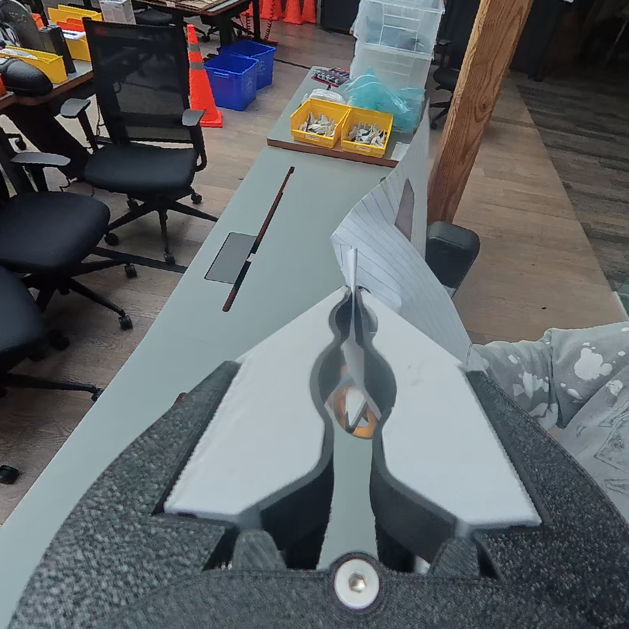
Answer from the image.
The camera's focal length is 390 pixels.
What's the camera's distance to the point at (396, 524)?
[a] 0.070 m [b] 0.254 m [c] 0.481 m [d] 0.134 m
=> a
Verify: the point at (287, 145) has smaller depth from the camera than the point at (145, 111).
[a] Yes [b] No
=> a
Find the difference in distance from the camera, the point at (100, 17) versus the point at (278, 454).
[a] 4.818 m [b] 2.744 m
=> b
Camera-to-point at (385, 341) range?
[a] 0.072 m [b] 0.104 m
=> b
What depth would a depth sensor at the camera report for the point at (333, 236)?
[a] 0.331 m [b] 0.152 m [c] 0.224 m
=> b
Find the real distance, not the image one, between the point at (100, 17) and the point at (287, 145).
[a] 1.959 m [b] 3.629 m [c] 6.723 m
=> a
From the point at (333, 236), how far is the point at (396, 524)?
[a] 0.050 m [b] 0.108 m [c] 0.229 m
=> b
